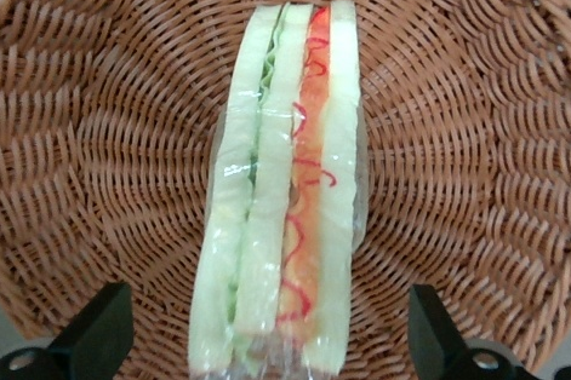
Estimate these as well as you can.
Question: Is the gap between the fingertips and the round reddish-brown basket seen at (x=75, y=87) smaller than 0.4m? Answer in JSON.
Answer: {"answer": true}

Question: State the lateral offset of the sandwich seen at (x=287, y=196) with respect to the gripper tips. [meters] Answer in JSON. Count right as positive.
Answer: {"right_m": 0.005}

Question: Up or down, in the image from the gripper's camera, to point the fingers at the sandwich seen at (x=287, y=196)? Answer in JSON.
Answer: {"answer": "up"}

